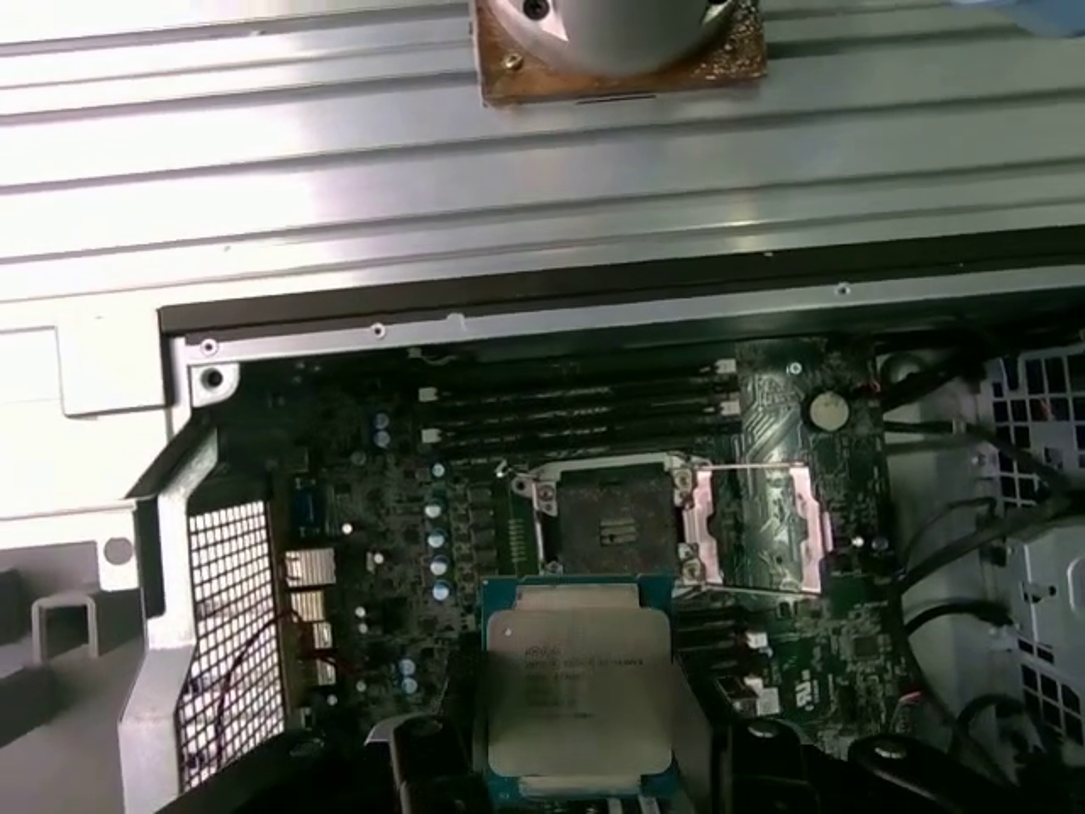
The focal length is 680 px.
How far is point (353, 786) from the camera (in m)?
0.101
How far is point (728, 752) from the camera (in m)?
0.107
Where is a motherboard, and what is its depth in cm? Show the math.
Location: (721, 467)
Opposite edges: (283, 557), (888, 544)
Apparent size = √((888 − 283)² + (557 − 544)²) = 605 px
Actual size ≈ 30.1 cm
Depth = focal length × actual size / apparent size = 680 × 30.1 / 605 = 33.8 cm
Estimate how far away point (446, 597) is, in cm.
34.1
